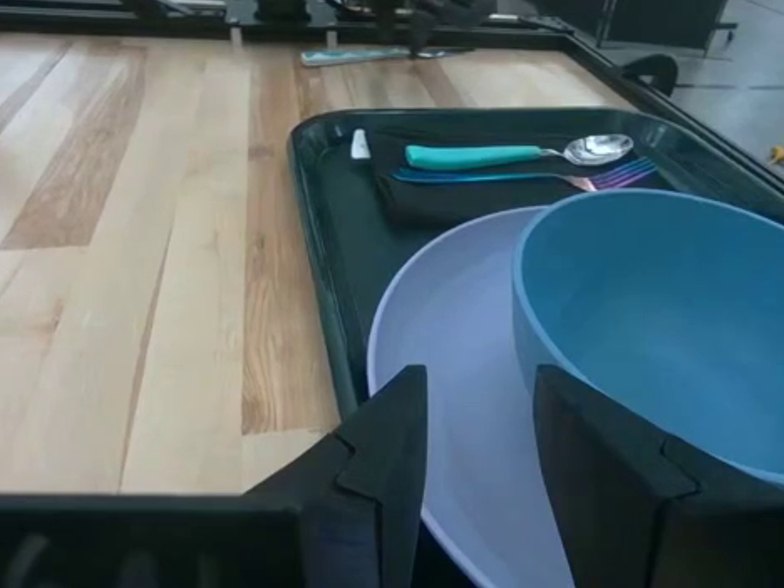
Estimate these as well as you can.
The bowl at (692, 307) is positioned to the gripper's right.
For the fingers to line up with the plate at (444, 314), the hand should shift 3 mm left.
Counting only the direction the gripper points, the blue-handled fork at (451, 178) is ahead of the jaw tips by 321 mm.
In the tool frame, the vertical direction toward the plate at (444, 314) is down.
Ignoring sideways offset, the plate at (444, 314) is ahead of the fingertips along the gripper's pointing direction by 171 mm.
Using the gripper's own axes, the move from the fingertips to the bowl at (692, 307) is 124 mm right, 50 mm down and 162 mm forward.
